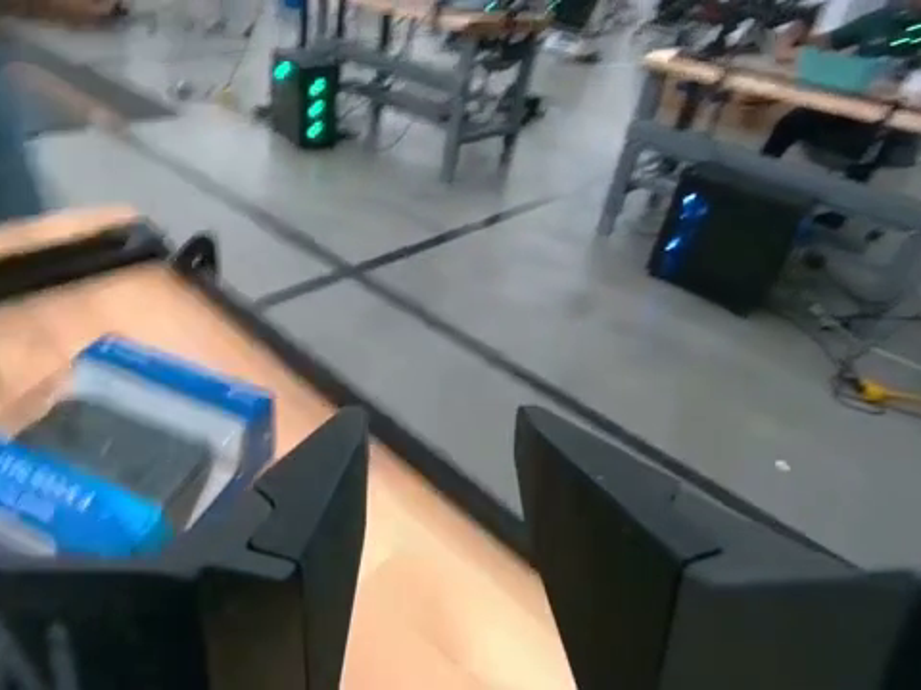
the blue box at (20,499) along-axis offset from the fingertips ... 24 centimetres
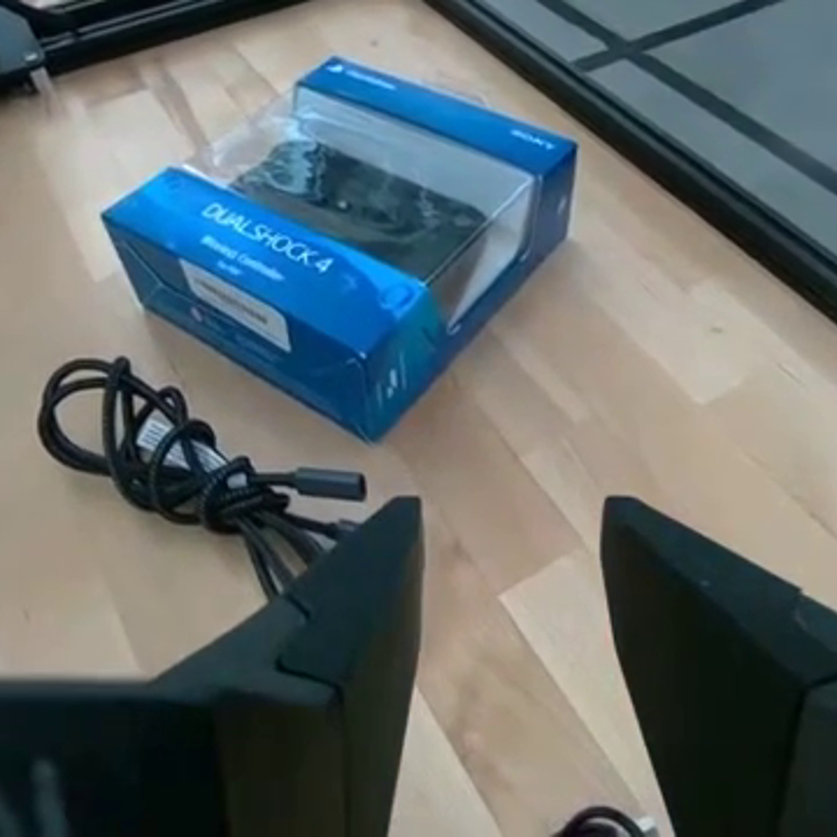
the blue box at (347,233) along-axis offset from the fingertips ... 28 centimetres
